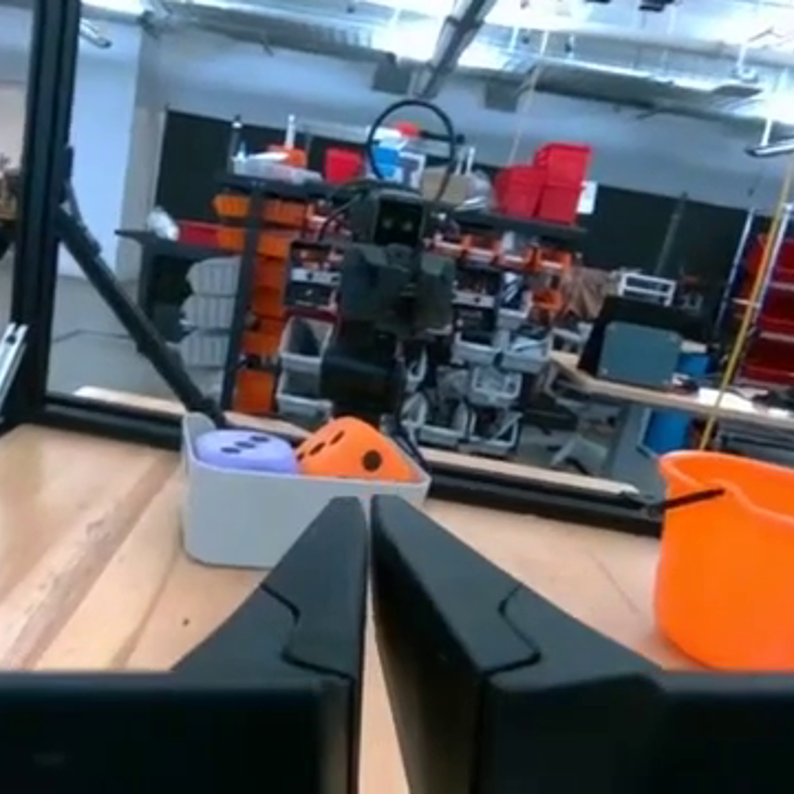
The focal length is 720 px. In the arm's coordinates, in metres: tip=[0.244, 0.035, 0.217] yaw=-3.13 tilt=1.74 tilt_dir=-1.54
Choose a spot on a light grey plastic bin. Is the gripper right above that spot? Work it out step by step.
Light grey plastic bin: pixel (250, 508)
Spot straight below the gripper: below the image
Gap right in the image ≈ -0.022 m
Gap up in the image ≈ 0.403 m
Image right, in the arm's axes = (cos(yaw), sin(yaw)) = (cos(-3.13), sin(-3.13)) = (-1.000, -0.012)
Image up, in the arm's axes = (-sin(yaw), cos(yaw)) = (0.012, -1.000)
Move = gap right × image right + gap up × image up = -0.022 × (-1.000, -0.012) + 0.403 × (0.012, -1.000) = (0.027, -0.403) m
Goal = tip + move = (0.244, 0.035) + (0.027, -0.403) = (0.271, -0.368) m
Length of the move = √(0.027² + (-0.403)²) = 0.404 m
Lined up (within 0.02 m)? 0.404 ≥ 0.02, so no
